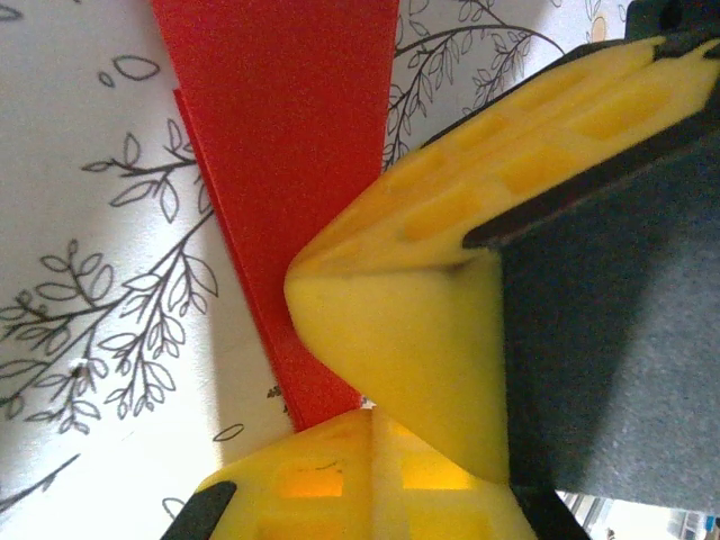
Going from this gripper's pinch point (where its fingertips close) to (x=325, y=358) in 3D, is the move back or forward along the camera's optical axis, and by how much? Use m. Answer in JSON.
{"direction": "back", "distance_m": 0.022}

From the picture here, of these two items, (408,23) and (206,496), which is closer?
(206,496)

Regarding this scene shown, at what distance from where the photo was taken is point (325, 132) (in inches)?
2.93

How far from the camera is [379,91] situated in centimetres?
8.2

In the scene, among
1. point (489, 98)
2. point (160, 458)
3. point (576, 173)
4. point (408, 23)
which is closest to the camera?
point (576, 173)

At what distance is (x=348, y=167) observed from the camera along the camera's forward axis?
79 mm

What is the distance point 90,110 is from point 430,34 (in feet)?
0.223

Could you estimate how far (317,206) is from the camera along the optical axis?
0.076 metres

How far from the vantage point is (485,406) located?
0.172 ft

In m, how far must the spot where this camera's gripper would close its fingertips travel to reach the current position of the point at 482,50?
0.092

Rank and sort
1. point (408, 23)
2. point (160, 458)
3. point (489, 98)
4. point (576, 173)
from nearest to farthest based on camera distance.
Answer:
point (576, 173) → point (160, 458) → point (408, 23) → point (489, 98)

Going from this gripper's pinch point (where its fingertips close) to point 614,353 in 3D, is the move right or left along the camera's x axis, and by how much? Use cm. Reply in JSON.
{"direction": "right", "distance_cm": 2.4}

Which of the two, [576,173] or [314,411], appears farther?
[314,411]

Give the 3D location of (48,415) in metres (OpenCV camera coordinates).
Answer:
(-0.039, 0.018, 0.054)

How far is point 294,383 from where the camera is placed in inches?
3.10

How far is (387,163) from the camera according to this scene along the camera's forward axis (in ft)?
0.289

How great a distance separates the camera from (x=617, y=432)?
0.166 feet

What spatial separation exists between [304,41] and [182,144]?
0.085ft

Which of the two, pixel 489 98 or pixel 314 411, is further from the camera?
pixel 489 98

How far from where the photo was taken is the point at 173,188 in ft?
0.197

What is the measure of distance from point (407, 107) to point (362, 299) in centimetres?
5.1

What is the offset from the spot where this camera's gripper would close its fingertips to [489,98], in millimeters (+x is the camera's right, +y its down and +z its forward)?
(30, -78, 16)

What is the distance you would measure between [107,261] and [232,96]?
28 millimetres

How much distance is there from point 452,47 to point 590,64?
0.038 meters

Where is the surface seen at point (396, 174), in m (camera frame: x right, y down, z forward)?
(0.006, -0.017, 0.079)

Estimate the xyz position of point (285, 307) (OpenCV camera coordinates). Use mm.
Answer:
(-13, 6, 75)
